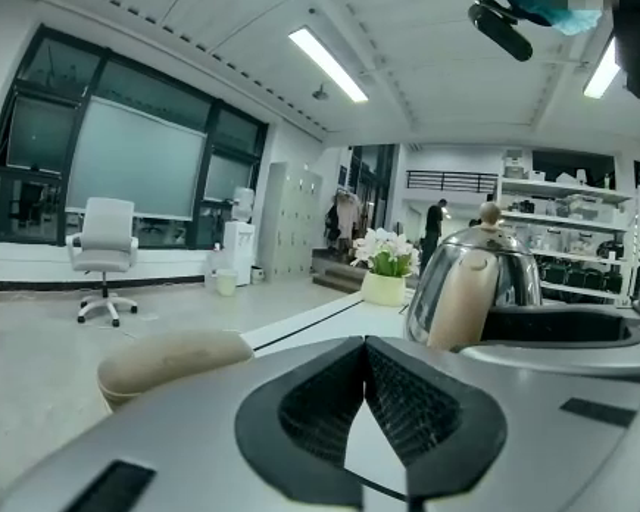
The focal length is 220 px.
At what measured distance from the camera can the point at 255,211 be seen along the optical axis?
3618mm

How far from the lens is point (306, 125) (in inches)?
146.84

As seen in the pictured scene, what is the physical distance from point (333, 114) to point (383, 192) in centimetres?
300.5

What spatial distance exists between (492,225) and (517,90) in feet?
10.190

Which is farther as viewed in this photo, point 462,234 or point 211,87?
point 211,87

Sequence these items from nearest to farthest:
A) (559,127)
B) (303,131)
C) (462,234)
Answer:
(462,234) < (559,127) < (303,131)

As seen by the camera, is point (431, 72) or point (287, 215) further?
point (287, 215)

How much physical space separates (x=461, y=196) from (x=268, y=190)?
4.941 metres

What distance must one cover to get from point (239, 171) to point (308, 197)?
3.985ft

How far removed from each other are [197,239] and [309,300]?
1828mm

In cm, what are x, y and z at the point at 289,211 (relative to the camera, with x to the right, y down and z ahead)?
(-48.6, -68.5, 341.1)

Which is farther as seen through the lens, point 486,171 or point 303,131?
point 486,171

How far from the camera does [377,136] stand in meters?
3.531

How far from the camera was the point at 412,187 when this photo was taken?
588.1cm

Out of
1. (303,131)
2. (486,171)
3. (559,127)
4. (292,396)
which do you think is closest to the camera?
(292,396)

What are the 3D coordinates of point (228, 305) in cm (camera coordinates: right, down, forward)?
(-100.9, 55.1, 244.5)

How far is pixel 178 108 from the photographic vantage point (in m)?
2.445

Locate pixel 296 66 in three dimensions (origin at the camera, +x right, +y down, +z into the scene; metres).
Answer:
(-0.394, -2.352, 2.242)

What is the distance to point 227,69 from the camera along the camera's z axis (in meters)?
2.349

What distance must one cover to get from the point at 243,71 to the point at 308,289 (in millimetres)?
3286

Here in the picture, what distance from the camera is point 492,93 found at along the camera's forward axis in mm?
1754

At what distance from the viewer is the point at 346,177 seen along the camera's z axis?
5.165 metres

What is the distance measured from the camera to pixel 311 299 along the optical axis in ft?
9.869
